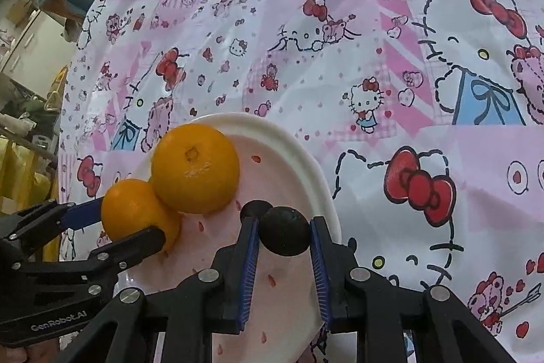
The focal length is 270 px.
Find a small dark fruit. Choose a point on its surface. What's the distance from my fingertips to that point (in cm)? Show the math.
Where the fingertips would meet: at (286, 231), depth ≈ 12.9 cm
Small dark fruit: at (252, 210), depth ≈ 16.3 cm
Forward = object depth - fingertip depth = 16.3 - 12.9 = 3.4 cm
Right of the fingertips ≈ -2.1 cm
Down from the fingertips ≈ -0.4 cm
Straight-line distance = √(forward² + right² + down²) = √(3.4² + (-2.1)² + (-0.4)²) = 4.0 cm
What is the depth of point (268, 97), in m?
0.20
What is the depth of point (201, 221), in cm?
19.3
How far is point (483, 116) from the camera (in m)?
0.12
